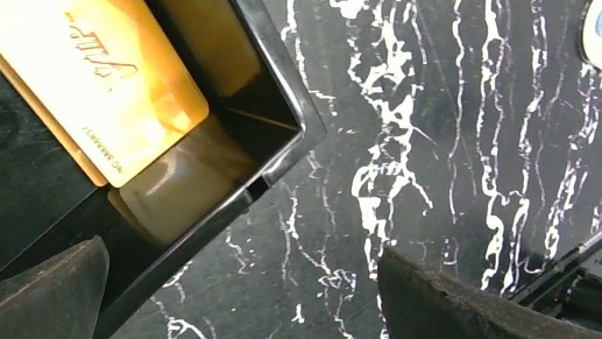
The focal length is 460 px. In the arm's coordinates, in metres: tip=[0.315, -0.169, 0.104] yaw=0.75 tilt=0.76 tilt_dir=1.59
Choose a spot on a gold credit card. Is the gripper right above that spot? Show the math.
Gold credit card: at (63, 21)
Going straight down, the gripper lands at: (144, 181)
Error right in the picture: about -0.033 m
Error up in the picture: about 0.072 m
Picture right, in the arm's axes = (cos(yaw), sin(yaw)) = (cos(0.75), sin(0.75)) = (0.732, 0.682)
Picture up, in the arm's axes = (-sin(yaw), cos(yaw)) = (-0.682, 0.732)
Move = error right * picture right + error up * picture up = -0.033 * (0.732, 0.682) + 0.072 * (-0.682, 0.732) = (-0.073, 0.030) m
New position = tip + move = (0.315, -0.169) + (-0.073, 0.030) = (0.242, -0.139) m
Distance to move = sqrt((-0.073)^2 + 0.030^2) = 0.079 m
Lined up (within 0.02 m)? 0.079 >= 0.02, so no
